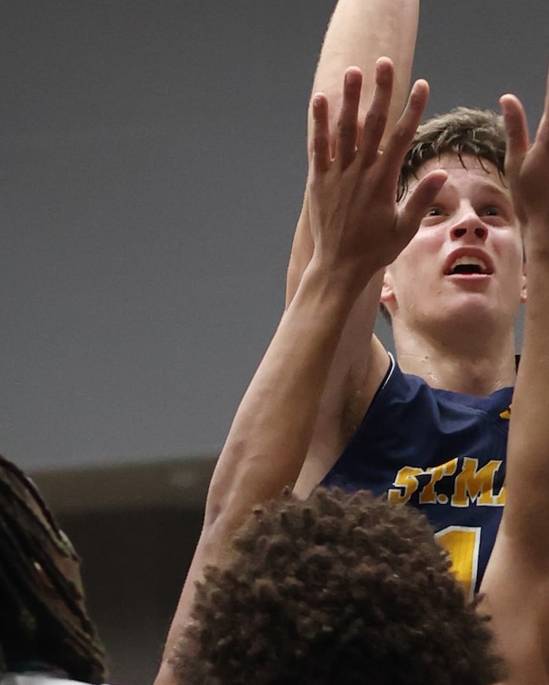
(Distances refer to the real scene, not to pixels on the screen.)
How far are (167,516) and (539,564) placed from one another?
22173 mm

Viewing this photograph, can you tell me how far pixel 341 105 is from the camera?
4.95m

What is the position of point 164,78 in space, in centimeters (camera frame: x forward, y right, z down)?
(2308, -61, -146)

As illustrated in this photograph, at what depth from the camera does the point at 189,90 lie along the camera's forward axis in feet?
75.5

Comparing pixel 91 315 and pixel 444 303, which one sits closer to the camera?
pixel 444 303

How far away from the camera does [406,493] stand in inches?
223

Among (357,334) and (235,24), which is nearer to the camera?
(357,334)

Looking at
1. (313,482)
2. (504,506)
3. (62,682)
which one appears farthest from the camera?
(313,482)

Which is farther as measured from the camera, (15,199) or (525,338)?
(15,199)

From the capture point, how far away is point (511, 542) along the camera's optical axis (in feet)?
14.7

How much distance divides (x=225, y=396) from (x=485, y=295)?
53.4 feet

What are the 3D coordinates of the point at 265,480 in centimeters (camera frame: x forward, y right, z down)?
(468, -1, 15)

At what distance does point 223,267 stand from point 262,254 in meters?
0.25

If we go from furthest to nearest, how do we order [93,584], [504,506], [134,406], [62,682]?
[93,584] > [134,406] > [504,506] > [62,682]

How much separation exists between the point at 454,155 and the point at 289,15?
16.7 metres

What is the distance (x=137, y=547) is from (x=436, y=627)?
2272cm

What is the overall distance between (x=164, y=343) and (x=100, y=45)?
70.9 inches

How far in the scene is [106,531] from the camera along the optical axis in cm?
2678

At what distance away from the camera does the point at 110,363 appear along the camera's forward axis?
22802 millimetres

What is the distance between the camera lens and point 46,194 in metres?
23.1

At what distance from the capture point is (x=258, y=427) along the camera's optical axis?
4738mm

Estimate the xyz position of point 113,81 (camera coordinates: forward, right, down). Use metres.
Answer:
(23.18, -0.89, -1.45)

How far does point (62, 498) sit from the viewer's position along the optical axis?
25.2 meters
